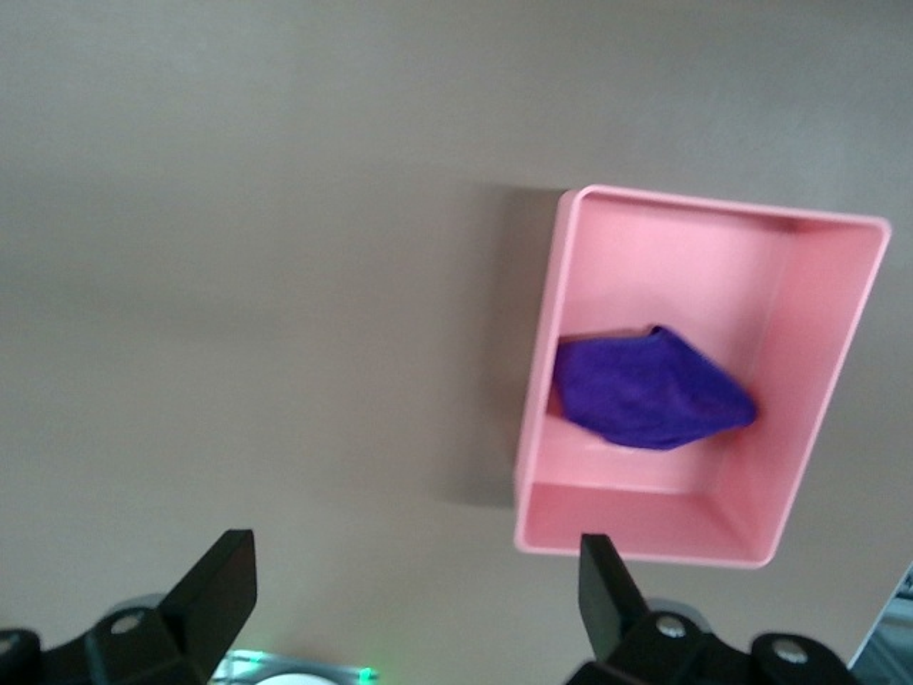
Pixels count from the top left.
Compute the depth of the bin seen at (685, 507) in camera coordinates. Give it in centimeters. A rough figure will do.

Roughly 58 cm

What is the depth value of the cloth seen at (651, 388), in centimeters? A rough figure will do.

Roughly 52 cm

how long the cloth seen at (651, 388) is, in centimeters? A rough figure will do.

Roughly 17 cm

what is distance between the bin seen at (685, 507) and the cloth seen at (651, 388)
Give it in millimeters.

Roughly 155 mm

